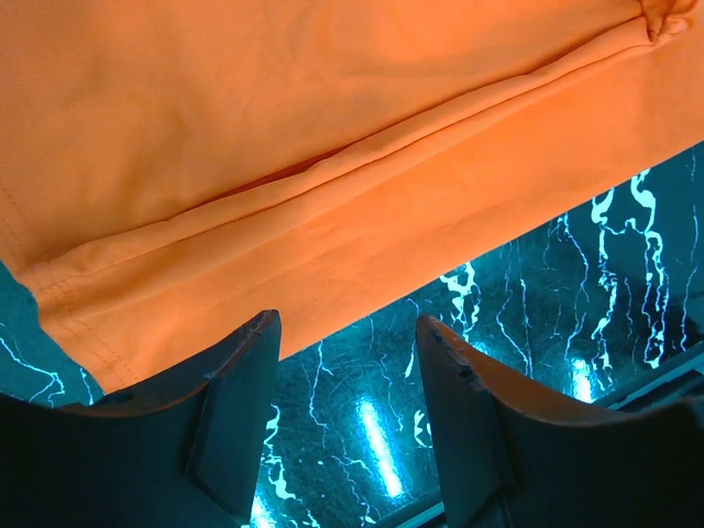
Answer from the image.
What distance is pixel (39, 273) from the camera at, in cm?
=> 19.5 cm
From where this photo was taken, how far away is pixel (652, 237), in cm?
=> 34.6 cm
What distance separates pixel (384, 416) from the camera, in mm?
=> 304 mm
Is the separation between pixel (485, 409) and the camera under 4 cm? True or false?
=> false
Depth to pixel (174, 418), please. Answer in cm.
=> 6.4 cm
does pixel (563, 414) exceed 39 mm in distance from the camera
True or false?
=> true
